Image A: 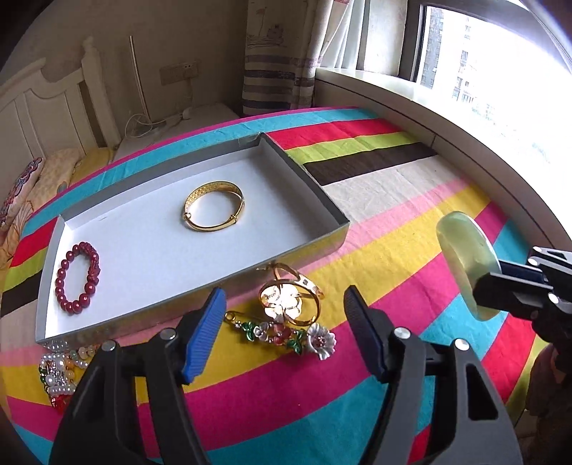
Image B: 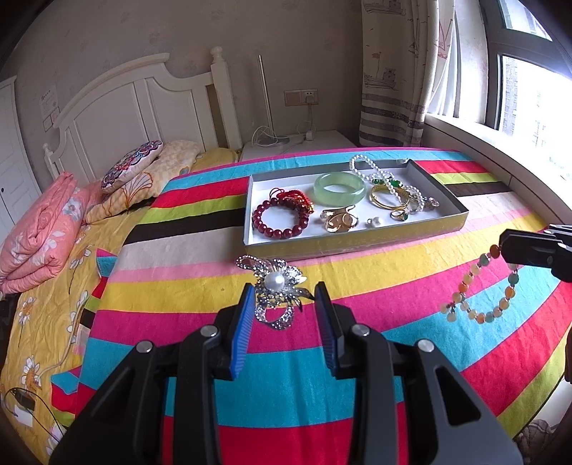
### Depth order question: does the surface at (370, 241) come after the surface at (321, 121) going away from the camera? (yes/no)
No.

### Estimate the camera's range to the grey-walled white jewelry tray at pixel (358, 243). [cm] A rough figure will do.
It's about 23 cm away.

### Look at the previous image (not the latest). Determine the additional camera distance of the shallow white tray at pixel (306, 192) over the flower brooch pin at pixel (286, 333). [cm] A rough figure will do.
Just about 7 cm.

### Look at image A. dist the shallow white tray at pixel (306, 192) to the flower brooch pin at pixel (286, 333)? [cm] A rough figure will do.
Best guess: 12 cm.

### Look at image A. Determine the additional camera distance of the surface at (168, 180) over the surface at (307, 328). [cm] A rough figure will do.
The surface at (168, 180) is 10 cm farther back.

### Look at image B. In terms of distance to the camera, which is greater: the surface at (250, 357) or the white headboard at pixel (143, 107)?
That's the white headboard at pixel (143, 107).

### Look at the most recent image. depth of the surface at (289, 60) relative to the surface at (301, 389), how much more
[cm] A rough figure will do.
Depth difference is 71 cm.

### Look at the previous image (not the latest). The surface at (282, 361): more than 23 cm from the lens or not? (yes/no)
No.

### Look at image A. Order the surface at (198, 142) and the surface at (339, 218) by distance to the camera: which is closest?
I'd say the surface at (339, 218).

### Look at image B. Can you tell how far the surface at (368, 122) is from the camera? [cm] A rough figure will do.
The depth is 81 cm.

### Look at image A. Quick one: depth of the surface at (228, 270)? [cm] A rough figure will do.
It's about 16 cm away.

